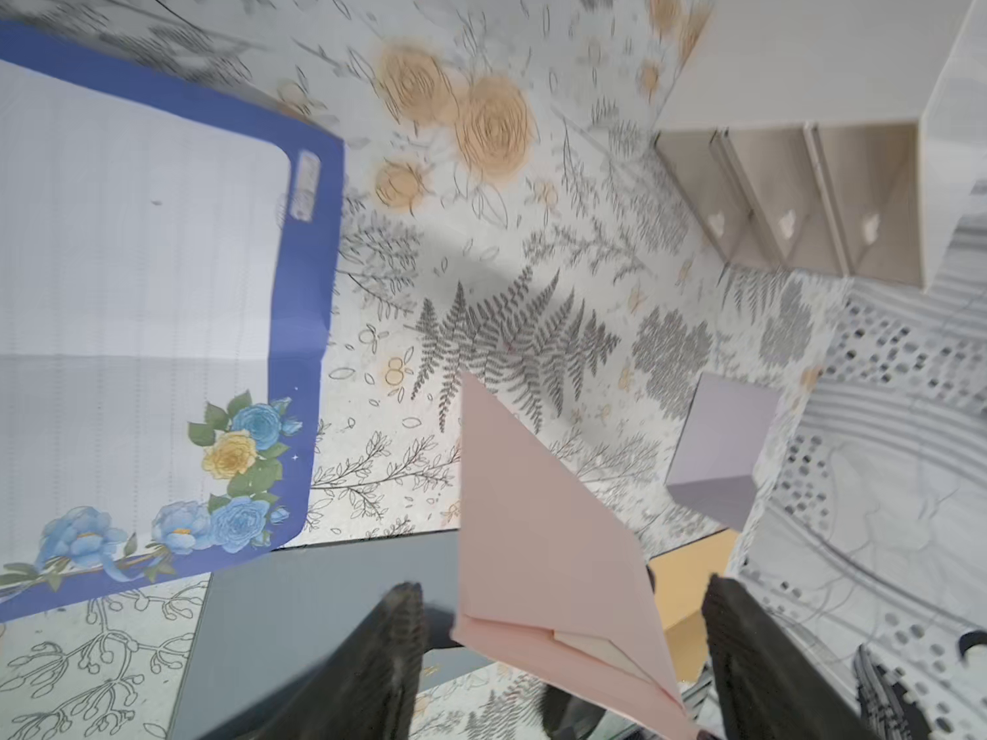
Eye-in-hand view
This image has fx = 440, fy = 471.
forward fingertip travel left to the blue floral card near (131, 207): 0.09 meters
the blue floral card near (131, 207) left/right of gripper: left
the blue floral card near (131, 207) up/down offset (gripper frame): up 0.06 meters
